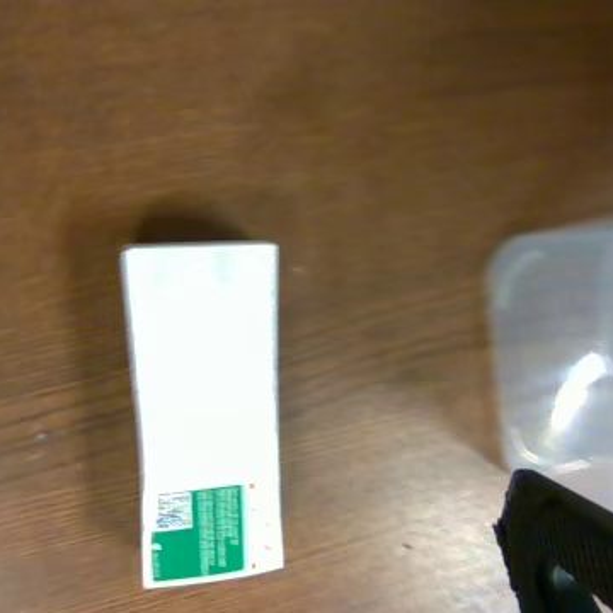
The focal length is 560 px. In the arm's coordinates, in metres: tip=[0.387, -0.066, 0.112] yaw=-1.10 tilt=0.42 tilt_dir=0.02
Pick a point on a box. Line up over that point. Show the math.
Box: at (198, 286)
Going straight down, the gripper lands at: (183, 386)
Error right in the image ≈ 0.005 m
Error up in the image ≈ 0.034 m
Image right, in the arm's axes = (cos(yaw), sin(yaw)) = (cos(-1.10), sin(-1.10)) = (0.454, -0.891)
Image up, in the arm's axes = (-sin(yaw), cos(yaw)) = (0.891, 0.454)
Move = error right * image right + error up * image up = 0.005 * (0.454, -0.891) + 0.034 * (0.891, 0.454) = (0.033, 0.011) m
Goal = tip + move = (0.387, -0.066) + (0.033, 0.011) = (0.420, -0.055) m
Length of the move = sqrt(0.033^2 + 0.011^2) = 0.035 m
Lined up to begin with (within 0.02 m)? 0.035 >= 0.02, so no
